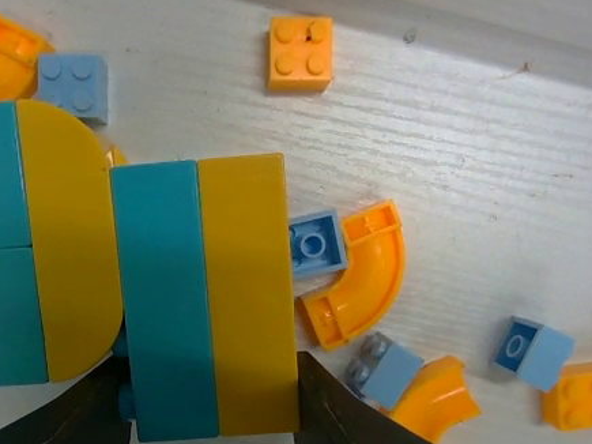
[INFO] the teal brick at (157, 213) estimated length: 6.2 centimeters
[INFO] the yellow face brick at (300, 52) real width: 1.6 centimeters
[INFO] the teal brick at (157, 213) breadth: 1.8 centimeters
